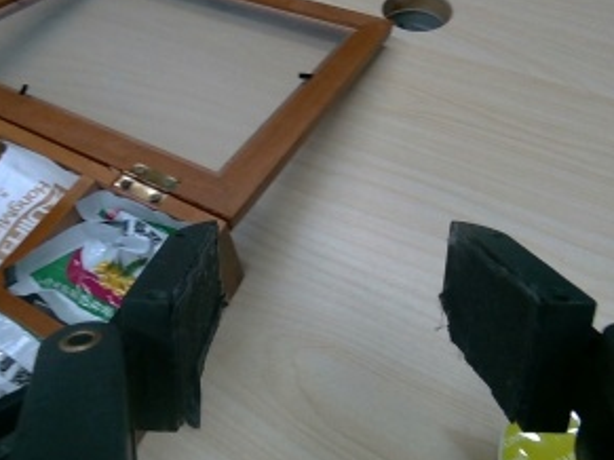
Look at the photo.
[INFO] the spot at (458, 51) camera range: 30.5 cm
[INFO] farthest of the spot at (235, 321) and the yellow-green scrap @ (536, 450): The spot at (235, 321)
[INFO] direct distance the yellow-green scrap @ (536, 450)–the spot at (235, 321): 12.9 cm
